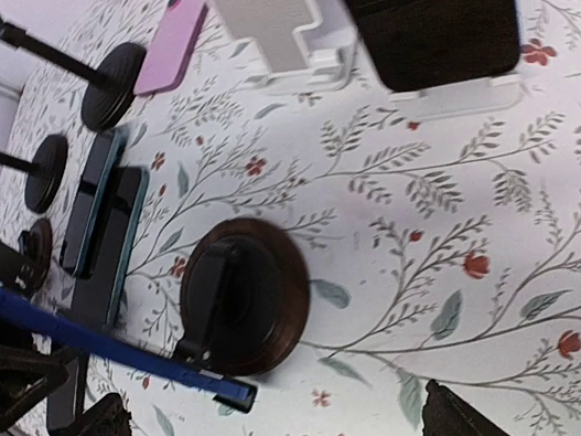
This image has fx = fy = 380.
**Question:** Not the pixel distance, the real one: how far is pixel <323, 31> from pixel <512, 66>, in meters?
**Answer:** approximately 0.132 m

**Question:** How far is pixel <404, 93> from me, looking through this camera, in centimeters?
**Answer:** approximately 17.3 cm

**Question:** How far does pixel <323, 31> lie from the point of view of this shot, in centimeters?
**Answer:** approximately 23.2 cm

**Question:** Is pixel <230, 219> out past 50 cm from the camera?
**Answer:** no

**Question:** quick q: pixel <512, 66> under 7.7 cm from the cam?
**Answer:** no

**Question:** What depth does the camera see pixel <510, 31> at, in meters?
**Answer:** approximately 0.127 m

